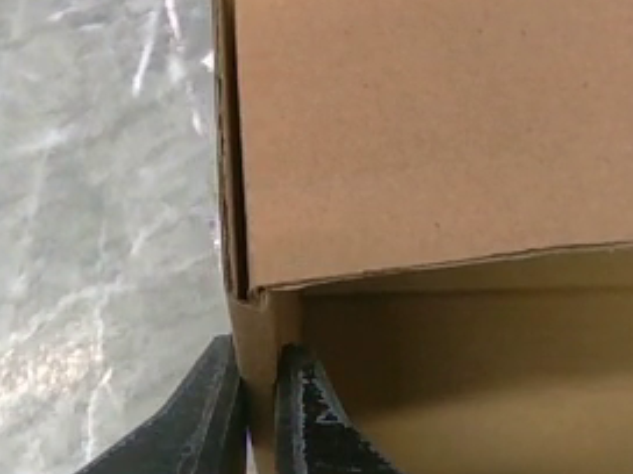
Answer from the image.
Of the two, the point at (136, 437) and the box near (613, 87), which one is farther back?
Answer: the box near (613, 87)
Which of these is closer to the viewer: the point at (280, 191) or the point at (82, 261)?
Answer: the point at (280, 191)
What's the camera depth reading for the point at (520, 235)?
Answer: 11.4 centimetres
does the point at (194, 314) sit closer to the lens than the point at (396, 31) does
Answer: no
Give me the direct distance from the point at (82, 261) to the box near (613, 87).
Answer: 13.9 centimetres
